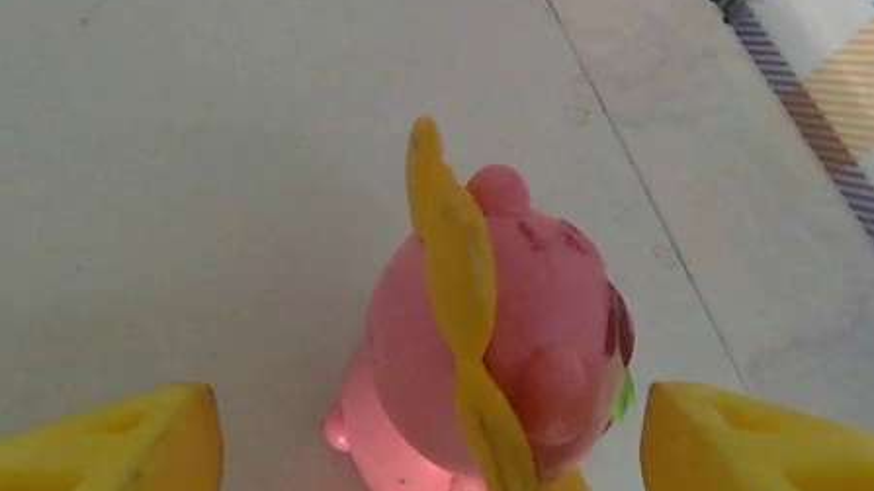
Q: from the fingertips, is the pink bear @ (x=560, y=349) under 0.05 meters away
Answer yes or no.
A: Yes
